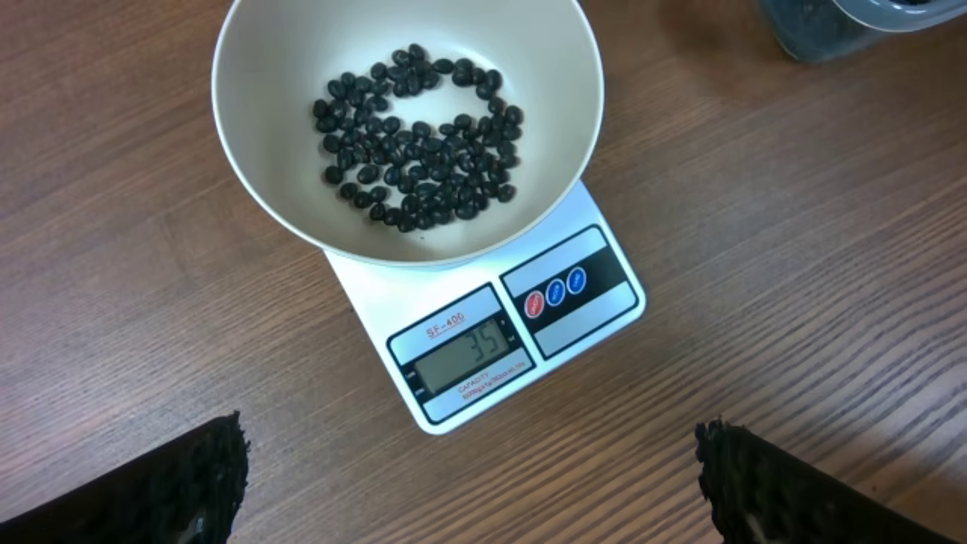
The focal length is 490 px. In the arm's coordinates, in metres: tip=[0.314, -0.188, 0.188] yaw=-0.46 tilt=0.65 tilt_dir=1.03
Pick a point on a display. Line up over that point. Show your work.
Display: at (472, 351)
Spot straight below the gripper: (464, 394)
Error right in the image ~ 0.004 m
Error up in the image ~ 0.023 m
Image right, in the arm's axes = (cos(yaw), sin(yaw)) = (cos(-0.46), sin(-0.46)) = (0.896, -0.444)
Image up, in the arm's axes = (-sin(yaw), cos(yaw)) = (0.444, 0.896)
Move = error right * image right + error up * image up = 0.004 * (0.896, -0.444) + 0.023 * (0.444, 0.896) = (0.014, 0.019) m
New position = tip + move = (0.314, -0.188) + (0.014, 0.019) = (0.328, -0.169) m
Distance to move = sqrt(0.014**2 + 0.019**2) = 0.024 m
Lined up before moving (within 0.02 m)? 0.024 >= 0.02, so no
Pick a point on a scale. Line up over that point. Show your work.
Scale: at (499, 340)
Spot straight below the gripper: (464, 394)
Error right in the image ~ 0.020 m
Error up in the image ~ 0.030 m
Image right, in the arm's axes = (cos(yaw), sin(yaw)) = (cos(-0.46), sin(-0.46)) = (0.896, -0.444)
Image up, in the arm's axes = (-sin(yaw), cos(yaw)) = (0.444, 0.896)
Move = error right * image right + error up * image up = 0.020 * (0.896, -0.444) + 0.030 * (0.444, 0.896) = (0.031, 0.018) m
New position = tip + move = (0.314, -0.188) + (0.031, 0.018) = (0.345, -0.170) m
Distance to move = sqrt(0.031**2 + 0.018**2) = 0.036 m
Lined up before moving (within 0.02 m)? 0.036 >= 0.02, so no
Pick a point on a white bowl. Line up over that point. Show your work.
White bowl: at (274, 136)
Spot straight below the gripper: (464, 394)
Error right in the image ~ -0.096 m
Error up in the image ~ 0.126 m
Image right, in the arm's axes = (cos(yaw), sin(yaw)) = (cos(-0.46), sin(-0.46)) = (0.896, -0.444)
Image up, in the arm's axes = (-sin(yaw), cos(yaw)) = (0.444, 0.896)
Move = error right * image right + error up * image up = -0.096 * (0.896, -0.444) + 0.126 * (0.444, 0.896) = (-0.030, 0.156) m
New position = tip + move = (0.314, -0.188) + (-0.030, 0.156) = (0.284, -0.032) m
Distance to move = sqrt((-0.030)**2 + 0.156**2) = 0.159 m
Lined up before moving (within 0.02 m)? 0.159 >= 0.02, so no
